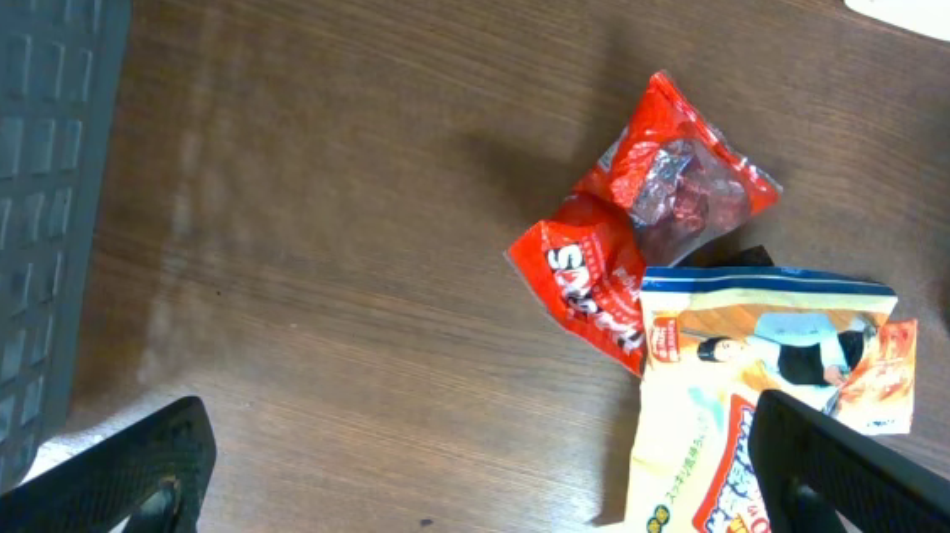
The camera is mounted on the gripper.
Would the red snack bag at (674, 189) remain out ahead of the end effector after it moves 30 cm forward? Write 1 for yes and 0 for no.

0

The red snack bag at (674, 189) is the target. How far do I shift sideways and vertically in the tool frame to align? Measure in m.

0.109 right / 0.046 down

